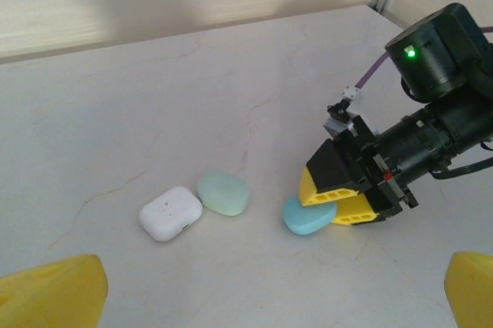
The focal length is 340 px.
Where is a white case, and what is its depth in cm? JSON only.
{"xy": [170, 213], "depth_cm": 33.6}
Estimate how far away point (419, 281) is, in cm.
34.5
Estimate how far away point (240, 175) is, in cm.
40.7
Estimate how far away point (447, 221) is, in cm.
40.3
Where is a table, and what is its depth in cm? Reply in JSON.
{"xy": [166, 95], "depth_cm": 49.1}
